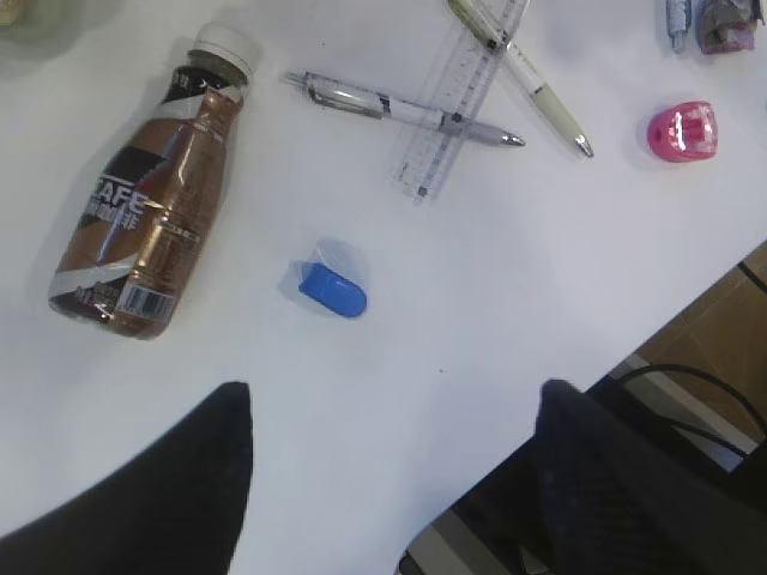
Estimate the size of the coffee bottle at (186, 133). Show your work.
Actual size ≈ 16.0 cm
Endpoints: (100, 323), (233, 30)
Size in pixels = √((233 − 100)² + (323 − 30)²) = 322 px
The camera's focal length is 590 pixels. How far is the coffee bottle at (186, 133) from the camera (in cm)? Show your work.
Distance = focal length × actual size / size in pixels = 590 × 16.0 / 322 = 29.3 cm
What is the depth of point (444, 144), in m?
0.359
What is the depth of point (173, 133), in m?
0.289
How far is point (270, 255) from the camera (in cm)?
34.3
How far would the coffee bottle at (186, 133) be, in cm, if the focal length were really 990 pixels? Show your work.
Distance = focal length × actual size / size in pixels = 990 × 16.0 / 322 = 49.2 cm
